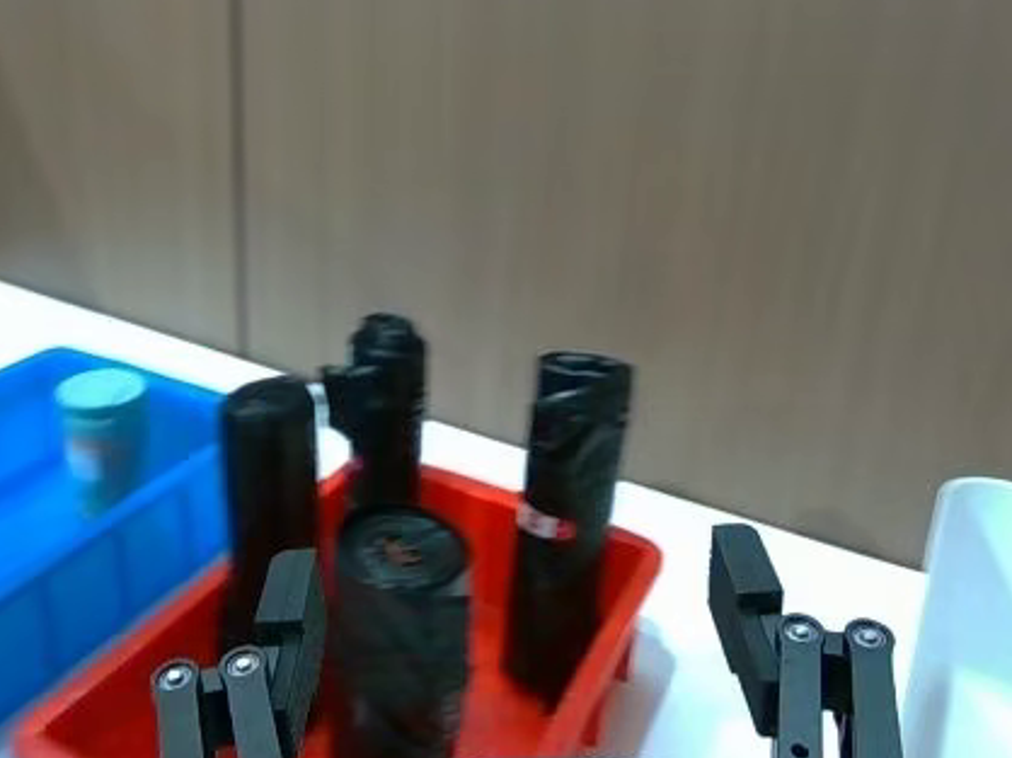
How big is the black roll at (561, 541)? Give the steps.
Real span ≈ 16.8 cm
Endpoints: (539, 697), (588, 354)
Span in pixels = sqrt((588 - 539)^2 + (697 - 354)^2) = 346 px
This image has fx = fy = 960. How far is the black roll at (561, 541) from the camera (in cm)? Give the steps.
Depth = focal length * real span / span in pixels = 960 * 16.8 / 346 = 46.6 cm
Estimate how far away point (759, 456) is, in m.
0.611
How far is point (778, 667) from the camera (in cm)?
13.7
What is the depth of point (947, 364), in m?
0.540
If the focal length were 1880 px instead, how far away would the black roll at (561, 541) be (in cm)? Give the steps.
Depth = focal length * real span / span in pixels = 1880 * 16.8 / 346 = 91.3 cm
